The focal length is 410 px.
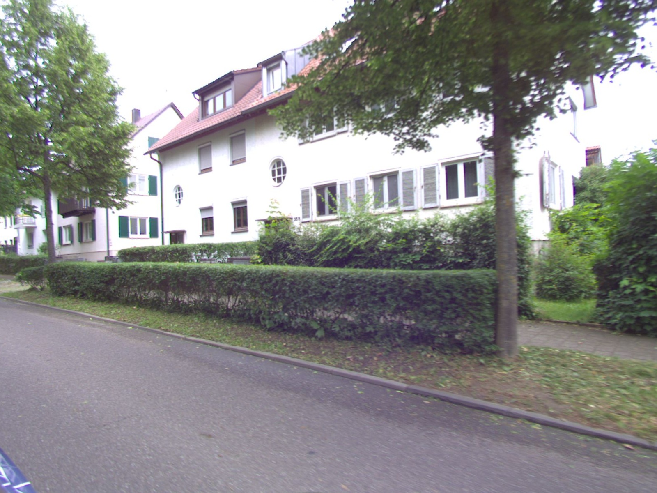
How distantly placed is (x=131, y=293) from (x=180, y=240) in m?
10.7

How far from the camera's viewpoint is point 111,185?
538 inches

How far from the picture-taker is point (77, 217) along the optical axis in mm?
26551

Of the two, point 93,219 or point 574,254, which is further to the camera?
point 93,219

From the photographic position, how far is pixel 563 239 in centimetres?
991

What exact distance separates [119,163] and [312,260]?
8.07m

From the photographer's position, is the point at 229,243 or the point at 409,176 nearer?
the point at 409,176

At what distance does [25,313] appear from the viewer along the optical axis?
11015 millimetres

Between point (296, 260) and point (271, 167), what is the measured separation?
623cm

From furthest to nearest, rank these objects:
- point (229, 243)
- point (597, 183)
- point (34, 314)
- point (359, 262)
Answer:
point (229, 243) > point (597, 183) > point (34, 314) > point (359, 262)

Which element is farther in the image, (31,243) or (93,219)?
(31,243)

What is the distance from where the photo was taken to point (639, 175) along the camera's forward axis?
22.0 feet

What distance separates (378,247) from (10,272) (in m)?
33.1

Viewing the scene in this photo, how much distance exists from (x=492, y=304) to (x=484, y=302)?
97mm

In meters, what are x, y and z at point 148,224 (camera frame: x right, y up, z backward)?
(-12.15, 1.44, -27.17)

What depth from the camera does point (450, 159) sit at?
451 inches

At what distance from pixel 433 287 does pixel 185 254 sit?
10.9 m

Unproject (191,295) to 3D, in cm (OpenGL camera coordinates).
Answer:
(-284, -98, -839)

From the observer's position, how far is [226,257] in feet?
48.3

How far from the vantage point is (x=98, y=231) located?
86.9ft

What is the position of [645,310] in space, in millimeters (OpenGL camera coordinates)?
(4854, -958, -6470)

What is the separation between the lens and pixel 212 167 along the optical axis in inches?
725

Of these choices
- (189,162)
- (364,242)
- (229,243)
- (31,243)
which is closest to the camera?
(364,242)
